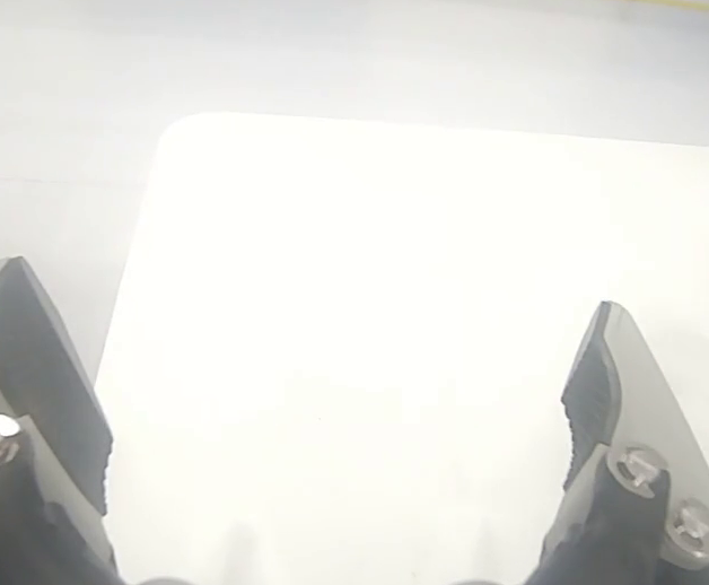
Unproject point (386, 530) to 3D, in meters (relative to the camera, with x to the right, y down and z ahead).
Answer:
(0.016, 0.118, 0.271)

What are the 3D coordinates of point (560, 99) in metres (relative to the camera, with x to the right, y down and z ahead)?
(0.770, -0.719, 2.025)

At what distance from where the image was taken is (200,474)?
275 millimetres

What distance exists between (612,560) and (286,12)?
2436 mm

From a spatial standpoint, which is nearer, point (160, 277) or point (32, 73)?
point (160, 277)

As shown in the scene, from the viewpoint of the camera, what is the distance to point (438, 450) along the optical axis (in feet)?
1.000

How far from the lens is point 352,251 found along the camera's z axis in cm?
39.5

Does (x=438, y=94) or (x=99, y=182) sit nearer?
(x=99, y=182)

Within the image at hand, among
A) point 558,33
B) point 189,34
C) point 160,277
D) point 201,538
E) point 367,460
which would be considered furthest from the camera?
point 558,33

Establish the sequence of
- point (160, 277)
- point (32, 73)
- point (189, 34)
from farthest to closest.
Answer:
point (189, 34)
point (32, 73)
point (160, 277)

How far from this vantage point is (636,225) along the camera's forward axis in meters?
0.461

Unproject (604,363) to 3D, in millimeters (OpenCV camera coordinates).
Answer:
(47, 13, 104)

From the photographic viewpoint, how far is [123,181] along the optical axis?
1.441 m

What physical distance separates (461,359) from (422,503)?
0.098 meters

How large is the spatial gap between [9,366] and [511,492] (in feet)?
0.876

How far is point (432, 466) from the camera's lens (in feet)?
0.974

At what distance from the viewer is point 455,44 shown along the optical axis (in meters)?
2.193

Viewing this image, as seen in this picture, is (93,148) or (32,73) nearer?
(93,148)

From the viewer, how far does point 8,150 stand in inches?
57.17

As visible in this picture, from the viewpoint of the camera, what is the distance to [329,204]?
16.69 inches

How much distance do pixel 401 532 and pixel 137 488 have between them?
0.134 meters

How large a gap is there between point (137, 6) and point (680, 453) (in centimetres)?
248.1

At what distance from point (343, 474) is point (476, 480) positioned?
72mm
